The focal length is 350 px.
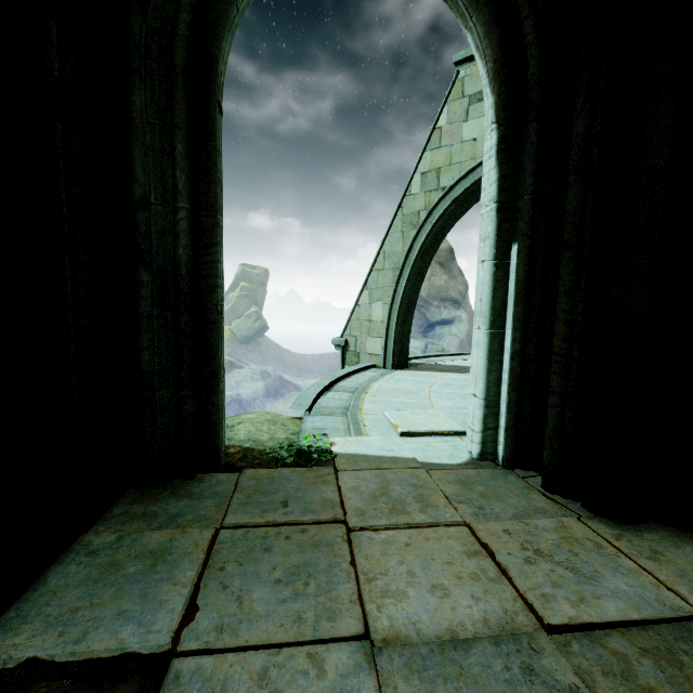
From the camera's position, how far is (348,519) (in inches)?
90.9

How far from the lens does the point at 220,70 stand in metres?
2.80

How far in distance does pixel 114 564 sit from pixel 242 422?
2.61m

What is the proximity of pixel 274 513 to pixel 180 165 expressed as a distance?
2.56m

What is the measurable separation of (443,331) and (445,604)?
171 ft

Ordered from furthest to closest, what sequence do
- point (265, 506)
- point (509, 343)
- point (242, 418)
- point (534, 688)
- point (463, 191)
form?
point (463, 191) > point (242, 418) > point (509, 343) > point (265, 506) > point (534, 688)

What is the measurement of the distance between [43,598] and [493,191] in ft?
13.2

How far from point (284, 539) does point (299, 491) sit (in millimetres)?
531

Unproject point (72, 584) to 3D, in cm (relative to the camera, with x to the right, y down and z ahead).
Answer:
(-133, 115, 168)

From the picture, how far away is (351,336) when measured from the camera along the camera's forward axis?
911cm

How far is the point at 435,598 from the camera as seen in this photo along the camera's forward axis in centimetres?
171

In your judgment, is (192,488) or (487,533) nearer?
(487,533)

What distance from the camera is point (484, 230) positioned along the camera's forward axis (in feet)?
10.7

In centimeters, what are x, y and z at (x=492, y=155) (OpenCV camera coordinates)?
(132, -173, 313)

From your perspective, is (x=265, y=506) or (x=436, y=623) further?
(x=265, y=506)

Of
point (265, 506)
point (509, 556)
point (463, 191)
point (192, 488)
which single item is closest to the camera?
point (509, 556)

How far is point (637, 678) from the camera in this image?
1356 millimetres

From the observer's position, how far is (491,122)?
3.16 meters

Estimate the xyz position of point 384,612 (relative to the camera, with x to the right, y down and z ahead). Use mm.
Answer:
(180, 1247, 1626)

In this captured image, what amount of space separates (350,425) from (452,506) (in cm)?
194

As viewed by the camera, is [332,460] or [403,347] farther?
[403,347]

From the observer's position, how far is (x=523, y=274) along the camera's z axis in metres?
2.96

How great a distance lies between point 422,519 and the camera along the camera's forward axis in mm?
2330
